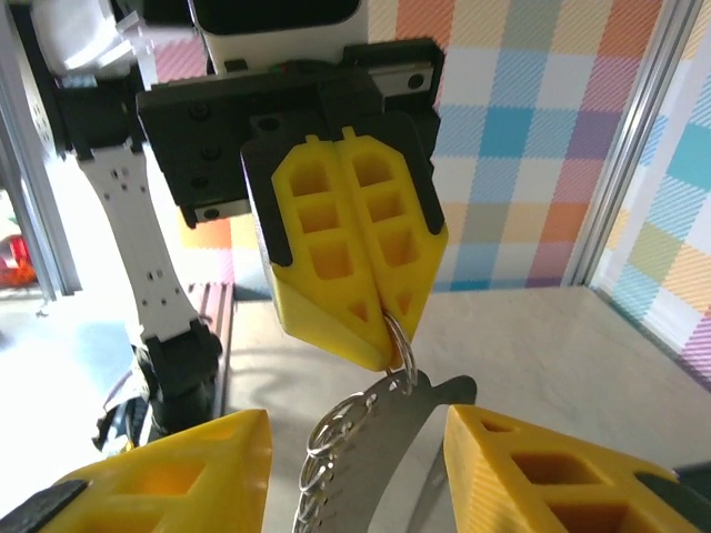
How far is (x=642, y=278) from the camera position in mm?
800

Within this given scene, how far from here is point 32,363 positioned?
61.3cm

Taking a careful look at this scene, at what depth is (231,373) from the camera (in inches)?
24.57

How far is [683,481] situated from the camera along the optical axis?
44.1 cm

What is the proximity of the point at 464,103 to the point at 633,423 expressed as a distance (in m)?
0.540

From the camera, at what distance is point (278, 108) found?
133 millimetres

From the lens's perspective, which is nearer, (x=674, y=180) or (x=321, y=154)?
(x=321, y=154)

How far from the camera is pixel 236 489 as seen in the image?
0.209ft

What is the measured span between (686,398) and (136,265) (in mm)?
763

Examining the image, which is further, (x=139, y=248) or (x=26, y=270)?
(x=26, y=270)

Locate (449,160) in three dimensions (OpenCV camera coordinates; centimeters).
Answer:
(17.5, -19.0, 77.0)

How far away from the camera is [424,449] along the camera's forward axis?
534 millimetres

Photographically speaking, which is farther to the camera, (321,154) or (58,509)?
(321,154)

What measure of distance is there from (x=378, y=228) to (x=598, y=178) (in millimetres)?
883

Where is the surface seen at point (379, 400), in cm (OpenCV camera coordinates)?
(0.8, 3.6, 11.9)

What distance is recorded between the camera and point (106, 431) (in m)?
0.527

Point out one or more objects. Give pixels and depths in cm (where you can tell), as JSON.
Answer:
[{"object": "keyring", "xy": [399, 337]}, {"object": "hanging key", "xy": [356, 420], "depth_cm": 11.8}, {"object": "flat silver key", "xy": [383, 455], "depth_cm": 12.7}]

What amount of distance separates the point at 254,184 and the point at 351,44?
6.4cm
